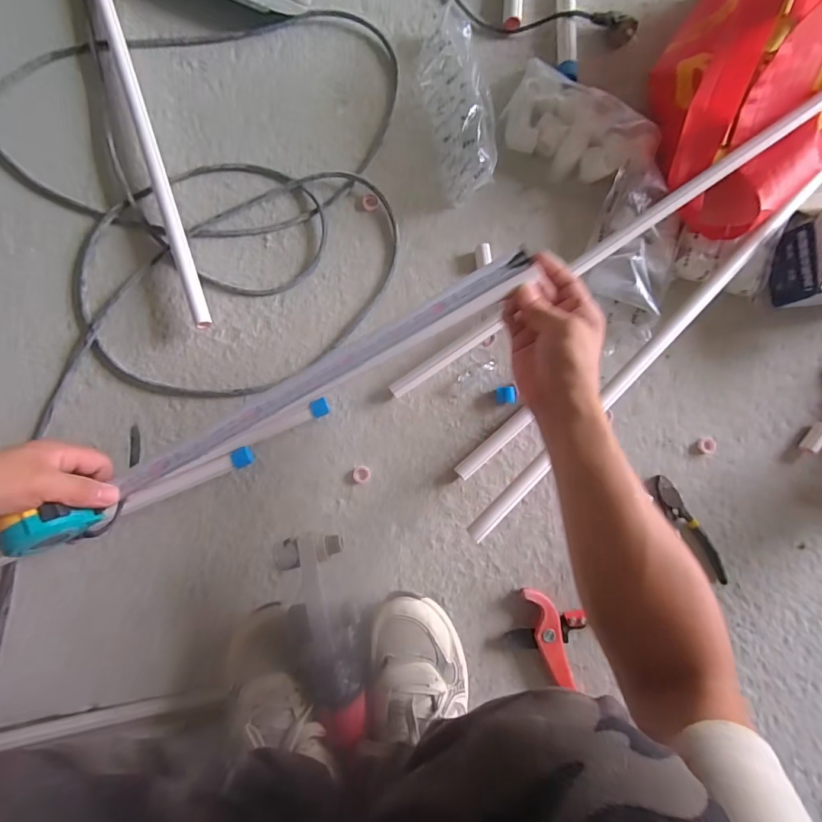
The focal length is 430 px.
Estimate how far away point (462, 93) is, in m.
0.526
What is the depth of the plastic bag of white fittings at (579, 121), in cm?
58.4
